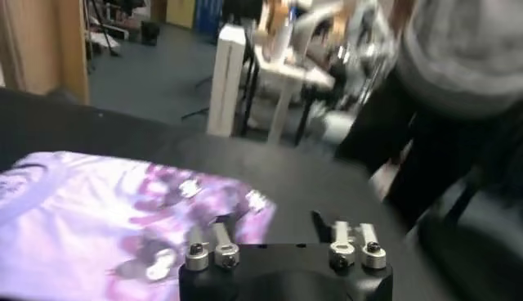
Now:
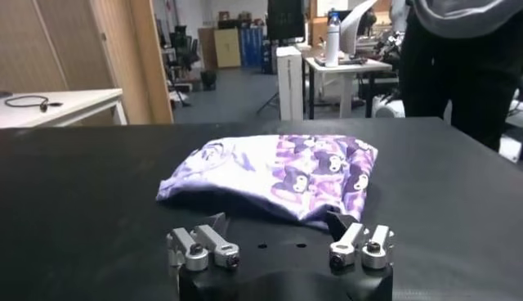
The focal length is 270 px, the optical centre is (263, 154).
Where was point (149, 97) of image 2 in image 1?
[59, 33]
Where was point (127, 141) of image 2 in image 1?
out of view
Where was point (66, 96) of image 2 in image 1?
out of view
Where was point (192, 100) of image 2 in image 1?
[123, 50]
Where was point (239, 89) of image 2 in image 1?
[181, 54]
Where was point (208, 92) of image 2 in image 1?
[146, 47]
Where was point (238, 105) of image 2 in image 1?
[175, 72]
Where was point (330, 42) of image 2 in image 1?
[281, 37]
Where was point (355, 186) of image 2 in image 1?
hidden
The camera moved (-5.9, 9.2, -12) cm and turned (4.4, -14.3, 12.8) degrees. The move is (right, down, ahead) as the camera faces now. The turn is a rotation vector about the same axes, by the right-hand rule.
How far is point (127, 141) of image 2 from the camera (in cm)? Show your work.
Match in image 1: out of view, so can't triangulate
Depth ≈ 61.0 cm
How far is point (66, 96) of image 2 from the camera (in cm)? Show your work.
Match in image 1: out of view, so can't triangulate
Depth ≈ 121.6 cm
